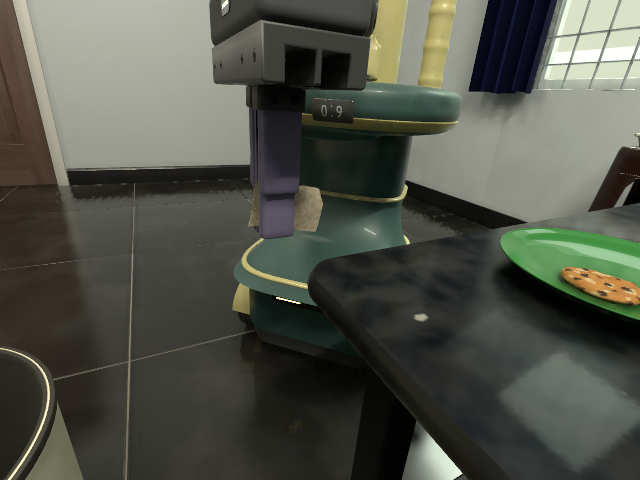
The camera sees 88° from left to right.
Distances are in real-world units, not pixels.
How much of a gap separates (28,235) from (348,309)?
162.0 cm

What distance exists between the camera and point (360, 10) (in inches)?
5.08

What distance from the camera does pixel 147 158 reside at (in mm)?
2162

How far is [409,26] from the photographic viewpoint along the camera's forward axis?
213.1 centimetres

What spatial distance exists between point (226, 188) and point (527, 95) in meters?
1.74

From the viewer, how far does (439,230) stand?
5.596ft

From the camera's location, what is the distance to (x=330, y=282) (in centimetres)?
28.0

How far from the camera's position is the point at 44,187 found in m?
1.95

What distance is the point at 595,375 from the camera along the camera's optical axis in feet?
0.65

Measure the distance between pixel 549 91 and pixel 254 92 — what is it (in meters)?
1.75

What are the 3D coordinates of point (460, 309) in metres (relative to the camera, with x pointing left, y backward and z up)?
(-0.108, -0.255, -0.053)

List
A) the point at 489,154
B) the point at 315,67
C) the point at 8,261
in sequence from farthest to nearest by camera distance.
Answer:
the point at 489,154 > the point at 8,261 > the point at 315,67

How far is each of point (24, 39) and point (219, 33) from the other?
230.5 centimetres

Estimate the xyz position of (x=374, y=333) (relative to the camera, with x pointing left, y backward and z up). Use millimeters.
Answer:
(-36, -221, -62)

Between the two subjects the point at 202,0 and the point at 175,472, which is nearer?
the point at 175,472

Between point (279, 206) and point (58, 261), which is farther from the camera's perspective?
point (58, 261)

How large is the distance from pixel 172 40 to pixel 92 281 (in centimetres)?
163.1

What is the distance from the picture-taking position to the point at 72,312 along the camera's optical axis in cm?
90.7

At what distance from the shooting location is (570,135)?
55.15 inches

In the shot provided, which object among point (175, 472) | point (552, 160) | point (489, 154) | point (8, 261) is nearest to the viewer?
point (175, 472)

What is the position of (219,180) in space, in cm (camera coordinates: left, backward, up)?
(72.0, -237.6, 42.6)

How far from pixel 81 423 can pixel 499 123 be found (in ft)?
6.39

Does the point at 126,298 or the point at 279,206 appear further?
the point at 126,298
